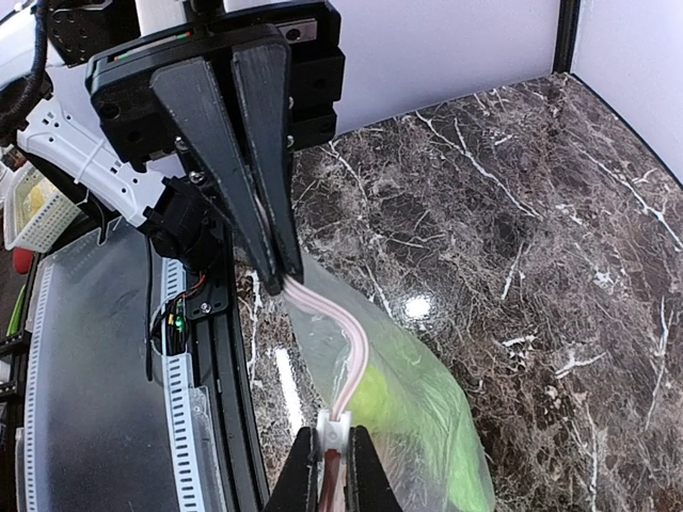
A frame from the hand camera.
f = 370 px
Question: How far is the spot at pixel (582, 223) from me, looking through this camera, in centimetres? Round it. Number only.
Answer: 41

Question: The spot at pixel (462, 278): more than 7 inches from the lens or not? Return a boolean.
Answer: True

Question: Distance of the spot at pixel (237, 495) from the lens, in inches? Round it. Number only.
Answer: 14

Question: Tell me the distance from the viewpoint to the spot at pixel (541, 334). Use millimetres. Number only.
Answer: 361

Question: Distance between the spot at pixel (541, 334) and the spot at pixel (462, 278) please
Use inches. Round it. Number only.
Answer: 5

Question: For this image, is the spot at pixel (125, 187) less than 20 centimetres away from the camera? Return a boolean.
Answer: False

